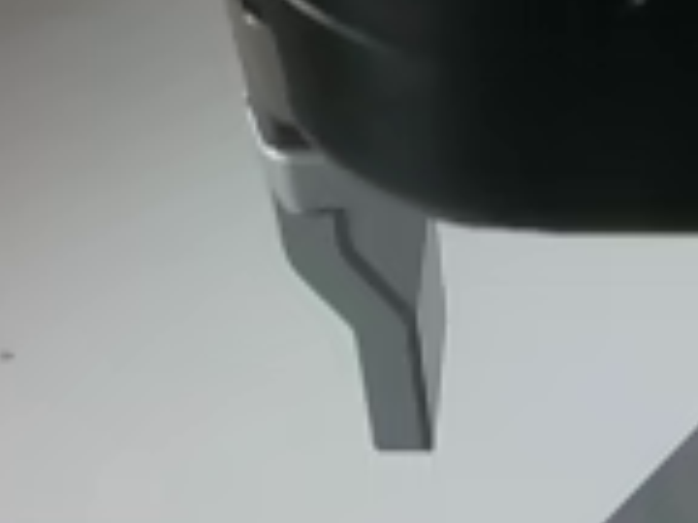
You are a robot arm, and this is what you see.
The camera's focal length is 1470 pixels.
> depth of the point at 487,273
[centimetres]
149.4
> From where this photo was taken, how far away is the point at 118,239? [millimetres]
1577
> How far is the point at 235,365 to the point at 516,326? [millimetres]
270
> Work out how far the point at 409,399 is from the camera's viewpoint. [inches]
6.7
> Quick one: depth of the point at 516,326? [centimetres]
143.4
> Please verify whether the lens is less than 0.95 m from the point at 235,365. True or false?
false
